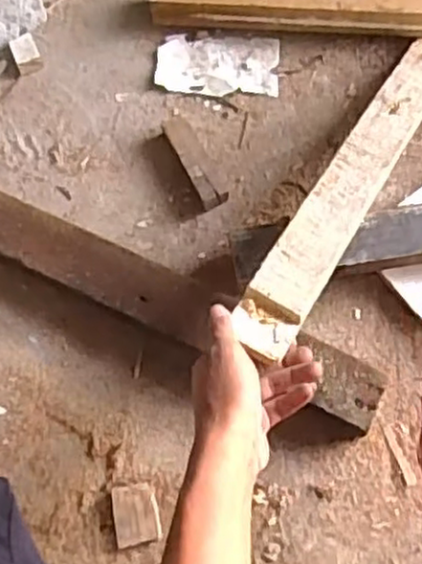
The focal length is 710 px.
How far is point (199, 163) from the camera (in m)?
0.80
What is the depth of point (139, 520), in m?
0.67
